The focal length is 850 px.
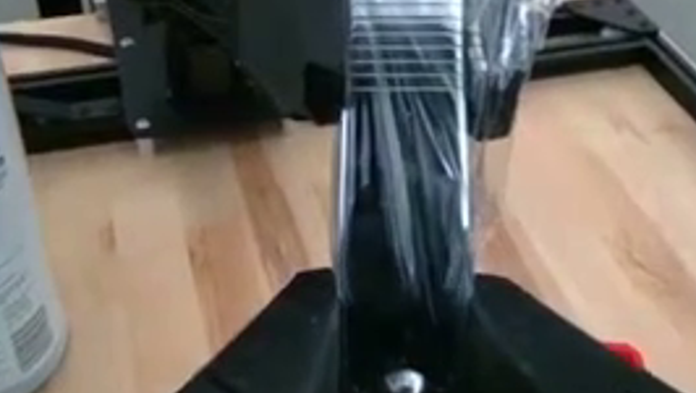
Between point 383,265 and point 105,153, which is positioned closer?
point 383,265

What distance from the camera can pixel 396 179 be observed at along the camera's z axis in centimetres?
9.3

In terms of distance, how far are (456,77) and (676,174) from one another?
1.884 ft

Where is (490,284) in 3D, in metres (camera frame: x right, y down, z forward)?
(0.017, 0.010, 0.101)

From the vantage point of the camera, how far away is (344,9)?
0.094 metres

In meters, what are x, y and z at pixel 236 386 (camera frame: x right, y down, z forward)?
(-0.010, 0.016, 0.073)

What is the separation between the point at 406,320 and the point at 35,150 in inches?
22.02

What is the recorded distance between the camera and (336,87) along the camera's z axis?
0.094m

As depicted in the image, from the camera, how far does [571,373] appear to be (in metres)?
0.077

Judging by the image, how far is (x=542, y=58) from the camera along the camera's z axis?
0.697 metres

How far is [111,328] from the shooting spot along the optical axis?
49.4 centimetres

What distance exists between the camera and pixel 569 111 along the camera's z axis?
67.1 centimetres

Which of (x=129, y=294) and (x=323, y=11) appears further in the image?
(x=129, y=294)

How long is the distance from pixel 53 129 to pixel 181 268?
155mm

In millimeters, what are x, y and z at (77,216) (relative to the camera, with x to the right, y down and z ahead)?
(-181, 13, 560)

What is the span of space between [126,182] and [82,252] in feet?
0.230

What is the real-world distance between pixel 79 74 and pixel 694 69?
49.2 cm

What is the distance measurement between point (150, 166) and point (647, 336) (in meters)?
0.345

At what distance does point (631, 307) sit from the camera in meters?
0.528

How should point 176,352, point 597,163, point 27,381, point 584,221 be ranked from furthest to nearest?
point 597,163 > point 584,221 > point 176,352 > point 27,381

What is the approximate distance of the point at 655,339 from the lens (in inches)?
20.18

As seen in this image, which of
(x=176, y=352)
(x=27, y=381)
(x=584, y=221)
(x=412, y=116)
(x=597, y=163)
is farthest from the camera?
(x=597, y=163)

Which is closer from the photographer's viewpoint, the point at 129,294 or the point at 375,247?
the point at 375,247
